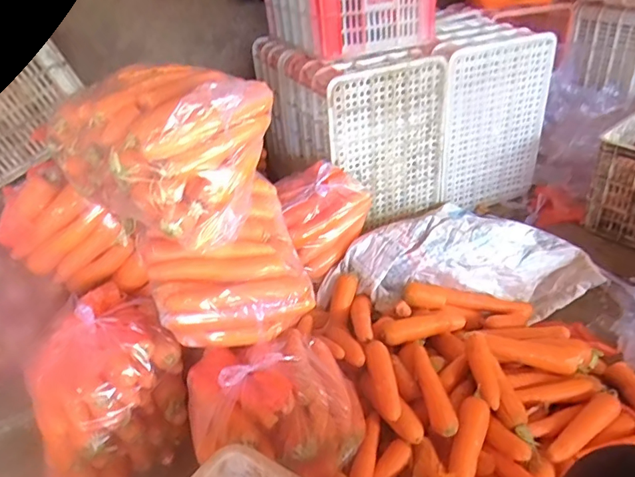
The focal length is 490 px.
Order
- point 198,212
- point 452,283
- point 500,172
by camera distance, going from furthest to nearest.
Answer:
1. point 500,172
2. point 452,283
3. point 198,212

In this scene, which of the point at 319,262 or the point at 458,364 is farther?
the point at 319,262

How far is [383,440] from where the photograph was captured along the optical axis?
88.8 centimetres

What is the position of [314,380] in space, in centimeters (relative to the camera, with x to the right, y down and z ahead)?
(-0.5, 23.0, 79.8)

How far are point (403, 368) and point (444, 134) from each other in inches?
30.77

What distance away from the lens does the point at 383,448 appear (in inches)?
34.74

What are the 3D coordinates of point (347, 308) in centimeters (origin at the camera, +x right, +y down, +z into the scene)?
(7.0, 16.2, 113.4)

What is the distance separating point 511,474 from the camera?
796 millimetres

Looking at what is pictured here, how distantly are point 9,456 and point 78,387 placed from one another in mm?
385

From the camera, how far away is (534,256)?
121.5 cm

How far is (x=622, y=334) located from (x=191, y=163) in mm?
986

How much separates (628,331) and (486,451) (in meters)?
0.493

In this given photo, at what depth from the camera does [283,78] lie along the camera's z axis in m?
1.561

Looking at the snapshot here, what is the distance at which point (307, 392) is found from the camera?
0.771 m

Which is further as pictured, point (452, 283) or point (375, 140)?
point (375, 140)

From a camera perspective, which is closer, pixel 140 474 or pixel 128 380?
pixel 128 380

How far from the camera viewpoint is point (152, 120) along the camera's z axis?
729 millimetres

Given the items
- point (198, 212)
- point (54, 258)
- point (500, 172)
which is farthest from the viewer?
point (500, 172)

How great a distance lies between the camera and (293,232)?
117.3cm

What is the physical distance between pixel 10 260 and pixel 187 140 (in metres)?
0.568

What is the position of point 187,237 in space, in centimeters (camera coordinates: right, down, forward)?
(-20.0, -0.2, 75.3)

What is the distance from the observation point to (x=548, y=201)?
163.9cm

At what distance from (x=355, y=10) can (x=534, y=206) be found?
861 mm
